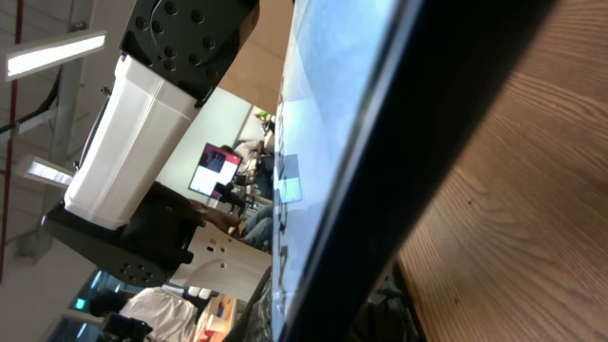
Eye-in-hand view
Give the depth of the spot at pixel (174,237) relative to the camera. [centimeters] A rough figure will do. 33
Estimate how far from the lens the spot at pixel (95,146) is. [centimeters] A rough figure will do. 23
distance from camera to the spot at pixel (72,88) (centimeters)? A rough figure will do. 348
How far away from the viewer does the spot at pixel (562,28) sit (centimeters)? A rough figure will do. 44
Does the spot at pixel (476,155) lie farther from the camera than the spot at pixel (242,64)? No
